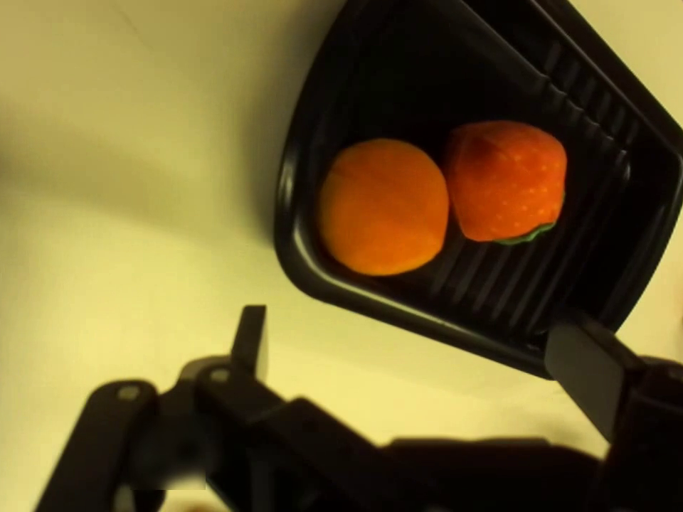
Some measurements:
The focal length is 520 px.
- Let me know the depth of the black tray at (530, 284). A rough figure will do. Answer in a sentence.
- It's roughly 31 centimeters from the lens.
- Measure the black tray at (530, 284) to the plush strawberry at (509, 180), straight line. A rough figure will do. Answer in a sentence.
- They're about 12 centimeters apart.
- How far is the spot at (159, 244) from the spot at (13, 334)? A rough figure will do. Answer in a sentence.
- I'd say 6 centimeters.
- For this image, determine the depth of the plush strawberry at (509, 180). A rough figure will do. Tell me briefly.
- Approximately 21 centimeters.
- What depth would a depth sensor at the camera report for the spot at (13, 334)? A rough figure will do. Tell me briefly.
- Close to 18 centimeters.
- Need depth of the spot at (378, 237) from the camera. A rough figure will do. Tell me briefly.
- Estimated at 19 centimeters.
- Work out whether the spot at (47, 158) or the spot at (159, 244) is the more distant one. Tell me briefly.
- The spot at (159, 244), I'd say.
